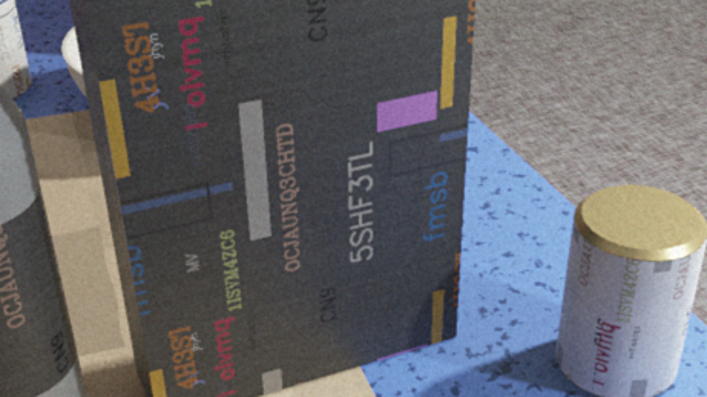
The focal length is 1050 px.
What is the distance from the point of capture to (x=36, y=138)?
2.932 ft

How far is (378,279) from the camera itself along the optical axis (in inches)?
24.18

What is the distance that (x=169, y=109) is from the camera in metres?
0.507

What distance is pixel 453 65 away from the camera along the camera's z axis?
1.838ft

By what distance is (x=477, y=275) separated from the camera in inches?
28.47

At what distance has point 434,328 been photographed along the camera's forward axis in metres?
0.654

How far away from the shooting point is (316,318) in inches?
24.00

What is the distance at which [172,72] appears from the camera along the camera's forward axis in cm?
49.8

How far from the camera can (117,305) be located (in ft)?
2.296
